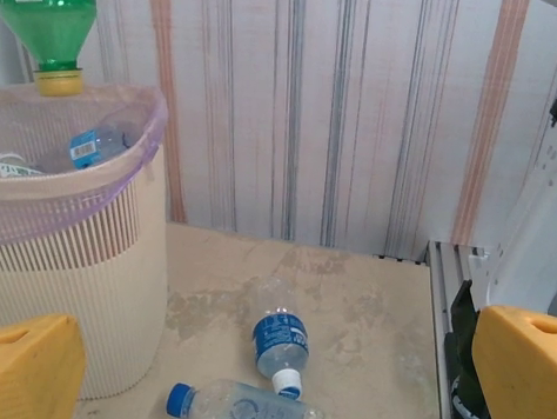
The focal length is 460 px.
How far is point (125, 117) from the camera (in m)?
0.584
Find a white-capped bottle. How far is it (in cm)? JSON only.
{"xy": [279, 336], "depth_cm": 52.8}
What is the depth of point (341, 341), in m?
0.599
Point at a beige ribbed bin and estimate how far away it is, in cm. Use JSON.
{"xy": [95, 267], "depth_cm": 43.1}
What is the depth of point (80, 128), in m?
0.597
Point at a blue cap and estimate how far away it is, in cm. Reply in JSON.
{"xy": [182, 393], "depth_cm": 48.2}
